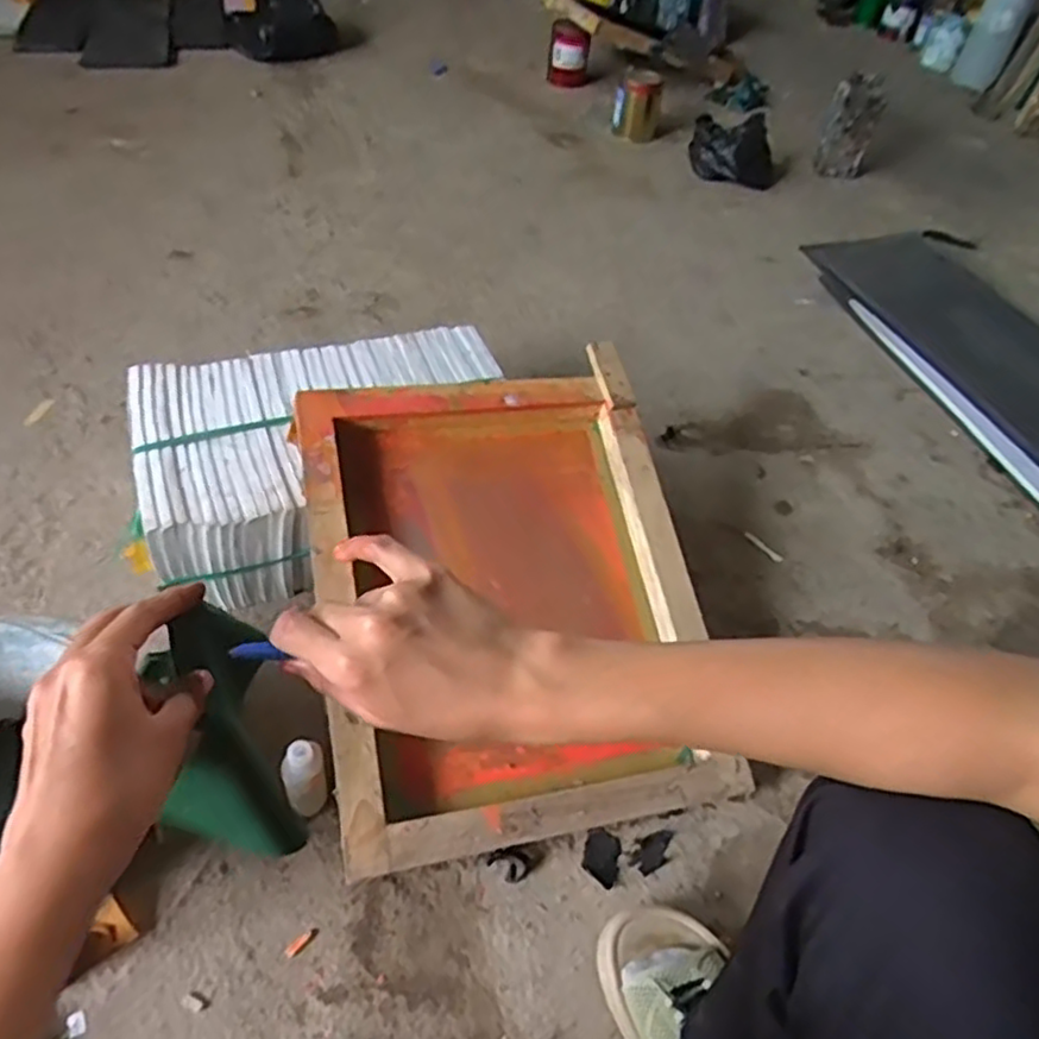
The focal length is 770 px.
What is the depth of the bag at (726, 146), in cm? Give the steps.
Endpoints: (687, 151), (771, 151)
Actual size: about 18.1 cm
Size in pixels = 771 - 687 = 84 px
Depth = focal length * actual size / size in pixels = 770 * 18.1 / 84 = 165.9 cm
